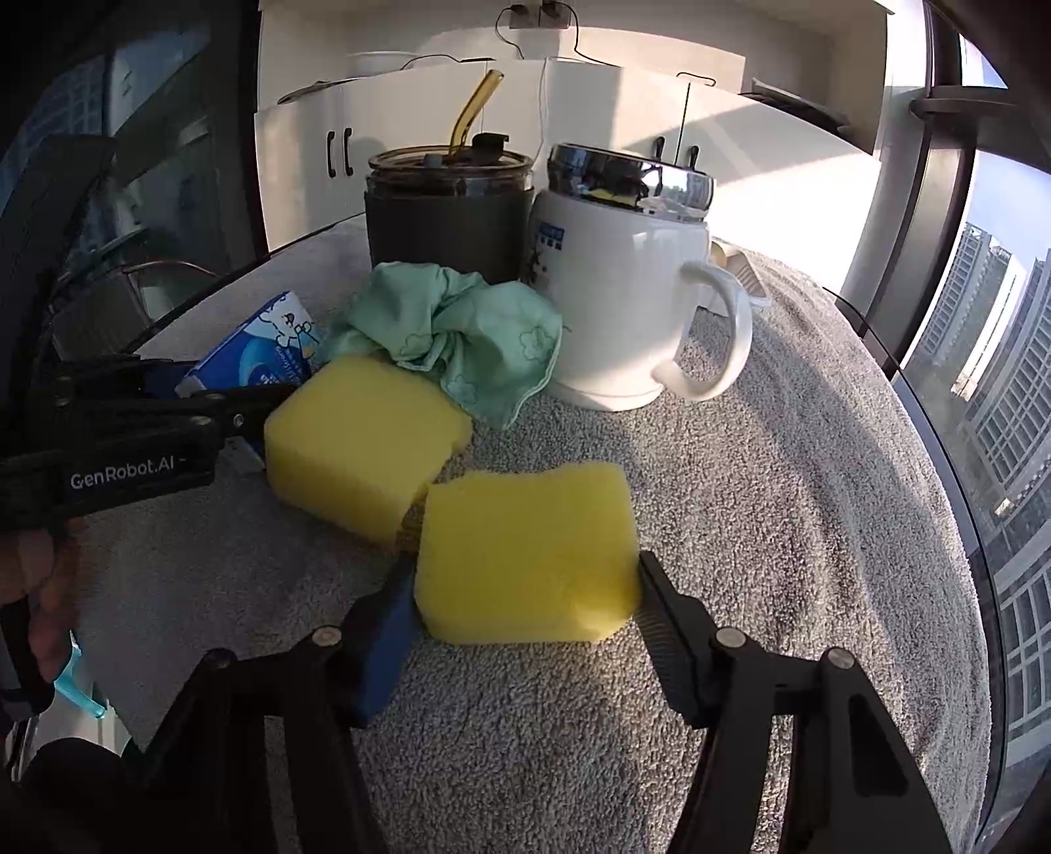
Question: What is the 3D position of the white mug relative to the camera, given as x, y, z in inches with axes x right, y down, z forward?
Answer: [1.5, -2.8, 5.7]

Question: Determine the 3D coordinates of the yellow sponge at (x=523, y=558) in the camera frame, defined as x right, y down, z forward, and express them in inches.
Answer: [0.0, 1.1, 4.3]

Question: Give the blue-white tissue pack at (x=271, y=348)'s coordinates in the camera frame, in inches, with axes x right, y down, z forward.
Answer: [-4.4, -1.9, 5.8]

